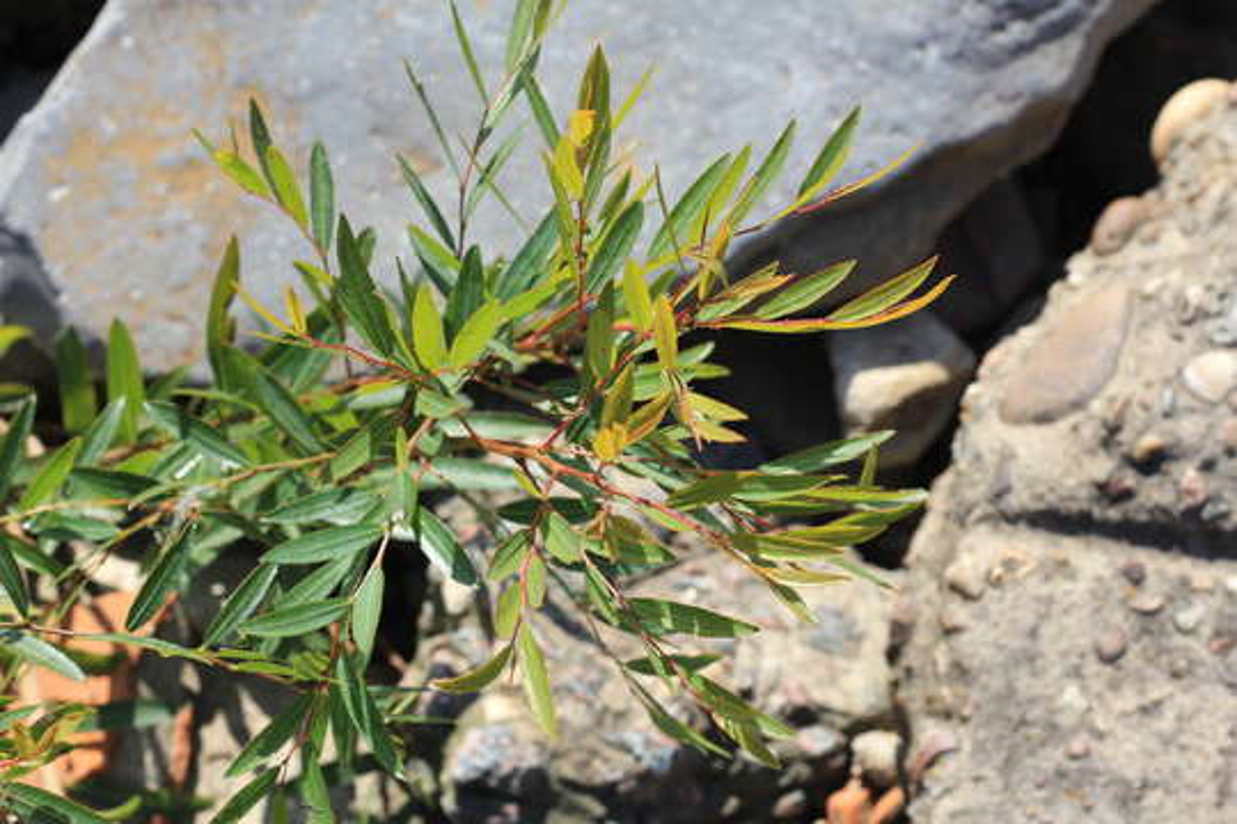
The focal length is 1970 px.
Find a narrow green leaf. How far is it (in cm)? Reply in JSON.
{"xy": [221, 317], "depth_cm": 65.5}
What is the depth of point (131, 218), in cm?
72.2
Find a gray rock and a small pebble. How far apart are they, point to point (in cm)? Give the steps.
Gray rock: pixel (901, 383), depth ~ 71.9 cm
Small pebble: pixel (1185, 113), depth ~ 73.9 cm
Offset in the image plane ~ 14.9 cm
Depth offset = 73.9 - 71.9 = 2.0 cm
Distance = sqrt(offset in the image plane**2 + depth offset**2) = sqrt(14.9**2 + 2.0**2) = 15.0 cm
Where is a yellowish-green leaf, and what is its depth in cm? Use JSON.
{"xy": [537, 680], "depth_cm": 53.8}
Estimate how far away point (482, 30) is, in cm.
72.8
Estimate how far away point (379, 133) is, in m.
0.722
